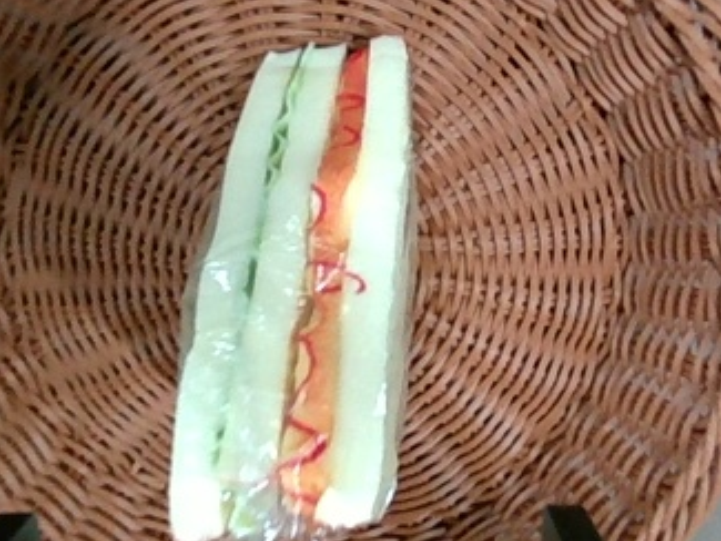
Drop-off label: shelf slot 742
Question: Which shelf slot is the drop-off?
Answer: Slot 742

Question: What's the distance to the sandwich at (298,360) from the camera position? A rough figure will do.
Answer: About 21 cm.

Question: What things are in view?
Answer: A wrapped sandwich, a woven basket and dark tips at the bottom edge.

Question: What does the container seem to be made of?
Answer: Woven brown wicker

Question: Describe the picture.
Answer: A sandwich with green and orange-red fillings, in clear plastic wrap, lies in a brown woven basket.

